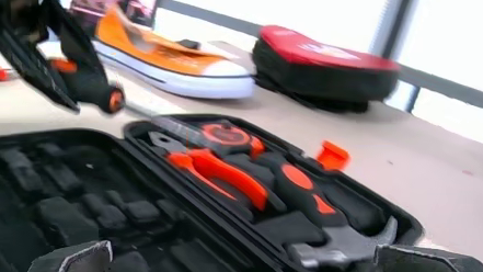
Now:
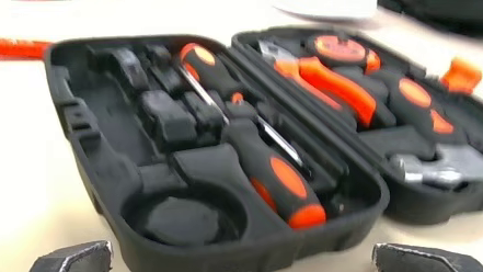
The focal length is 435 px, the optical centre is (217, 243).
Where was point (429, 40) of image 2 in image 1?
[300, 115]
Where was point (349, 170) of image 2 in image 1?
[253, 264]
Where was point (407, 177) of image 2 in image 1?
[304, 264]
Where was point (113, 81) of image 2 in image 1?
[1, 182]
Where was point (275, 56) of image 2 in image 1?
[167, 148]
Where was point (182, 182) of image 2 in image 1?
out of view
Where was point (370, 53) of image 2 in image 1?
[253, 138]
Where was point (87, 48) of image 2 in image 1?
out of view
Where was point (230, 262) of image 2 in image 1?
out of view
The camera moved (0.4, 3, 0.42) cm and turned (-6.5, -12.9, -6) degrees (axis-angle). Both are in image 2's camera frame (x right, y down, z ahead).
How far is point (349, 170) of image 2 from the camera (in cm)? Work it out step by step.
In image 1: (253, 264)
Lens distortion: small
Corrected for the turn = (253, 264) rotated by (6.5, 12.9, 6) degrees = (355, 223)
Shift in y = 223 − 170 = 53 px
Pixels from centre = 223 − 243 = -20 px
Depth = (focal length × move down − pixels from centre × move ahead) ÷ shift = (435 × 3 − (-20) × 0.42) ÷ 53 = (1305 − (-8.4)) ÷ 53 = 1313.4 ÷ 53 = 24.8 cm
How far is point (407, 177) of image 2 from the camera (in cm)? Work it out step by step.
In image 1: (304, 264)
Lens distortion: small
Corrected for the turn = (304, 264) rotated by (6.5, 12.9, 6) degrees = (412, 229)
Shift in y = 229 − 177 = 52 px
Pixels from centre = 229 − 243 = -14 px
Depth = (focal length × move down − pixels from centre × move ahead) ÷ shift = (435 × 3 − (-14) × 0.42) ÷ 52 = (1305 − (-5.88)) ÷ 52 = 1310.88 ÷ 52 = 25.2 cm
